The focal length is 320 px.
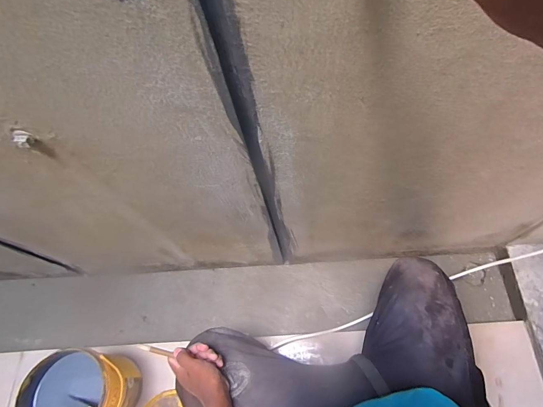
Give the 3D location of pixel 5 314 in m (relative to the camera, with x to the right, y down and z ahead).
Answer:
(-0.765, 0.329, 0.989)

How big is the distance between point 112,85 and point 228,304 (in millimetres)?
695

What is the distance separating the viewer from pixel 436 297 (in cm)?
59.7

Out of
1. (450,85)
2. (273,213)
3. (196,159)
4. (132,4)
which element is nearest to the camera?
(132,4)

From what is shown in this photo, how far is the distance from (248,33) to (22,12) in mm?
189

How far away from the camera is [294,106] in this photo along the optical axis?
38.9cm

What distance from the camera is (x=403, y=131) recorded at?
0.42m

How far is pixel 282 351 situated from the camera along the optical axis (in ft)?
2.62

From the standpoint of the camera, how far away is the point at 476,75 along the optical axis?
13.61 inches

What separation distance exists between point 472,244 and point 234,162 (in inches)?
28.10

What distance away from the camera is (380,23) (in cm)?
29.9

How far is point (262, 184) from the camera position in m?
0.55

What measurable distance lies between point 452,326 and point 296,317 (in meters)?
0.42

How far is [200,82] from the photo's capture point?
0.36 metres

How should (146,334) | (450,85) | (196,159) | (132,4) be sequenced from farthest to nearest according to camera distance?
(146,334)
(196,159)
(450,85)
(132,4)

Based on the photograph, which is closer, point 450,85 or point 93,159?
point 450,85

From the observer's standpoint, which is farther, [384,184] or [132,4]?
[384,184]

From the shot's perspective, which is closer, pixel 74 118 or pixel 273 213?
pixel 74 118

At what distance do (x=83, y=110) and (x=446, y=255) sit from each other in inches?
35.74

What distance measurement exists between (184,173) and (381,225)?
440 millimetres

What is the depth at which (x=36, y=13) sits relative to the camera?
0.995 feet

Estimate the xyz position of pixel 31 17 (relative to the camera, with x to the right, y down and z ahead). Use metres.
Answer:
(-0.202, -0.157, 0.309)

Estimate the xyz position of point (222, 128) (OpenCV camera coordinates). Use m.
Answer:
(-0.059, -0.094, 0.425)
